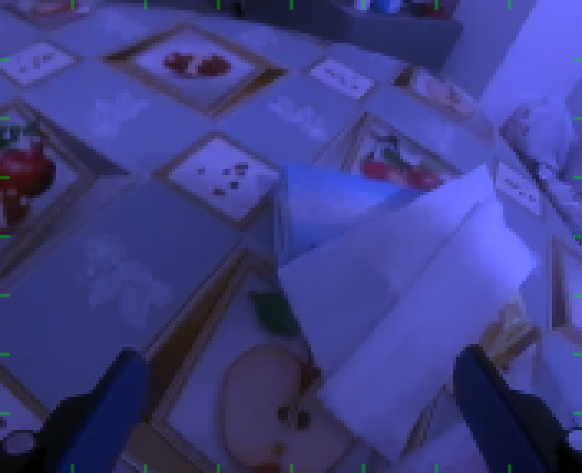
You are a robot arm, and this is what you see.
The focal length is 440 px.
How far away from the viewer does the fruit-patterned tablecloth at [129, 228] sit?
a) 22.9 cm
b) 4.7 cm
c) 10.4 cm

a) 22.9 cm

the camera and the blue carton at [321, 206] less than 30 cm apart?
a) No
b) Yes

b) Yes

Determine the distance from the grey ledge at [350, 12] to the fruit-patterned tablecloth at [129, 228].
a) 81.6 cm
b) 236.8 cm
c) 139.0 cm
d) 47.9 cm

a) 81.6 cm

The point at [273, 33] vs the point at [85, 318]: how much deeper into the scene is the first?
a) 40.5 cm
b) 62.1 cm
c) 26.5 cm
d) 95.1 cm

c) 26.5 cm

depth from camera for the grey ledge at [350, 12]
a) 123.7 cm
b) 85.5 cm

b) 85.5 cm

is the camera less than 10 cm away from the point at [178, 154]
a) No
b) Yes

a) No

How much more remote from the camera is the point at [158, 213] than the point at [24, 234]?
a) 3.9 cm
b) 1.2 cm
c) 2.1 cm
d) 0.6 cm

a) 3.9 cm

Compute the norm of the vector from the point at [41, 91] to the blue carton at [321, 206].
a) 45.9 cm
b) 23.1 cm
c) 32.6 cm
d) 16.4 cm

b) 23.1 cm

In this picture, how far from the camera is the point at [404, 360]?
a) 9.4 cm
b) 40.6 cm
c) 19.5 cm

c) 19.5 cm

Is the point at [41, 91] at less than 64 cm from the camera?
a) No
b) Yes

b) Yes

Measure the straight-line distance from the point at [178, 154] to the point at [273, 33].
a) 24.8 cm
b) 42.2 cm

a) 24.8 cm

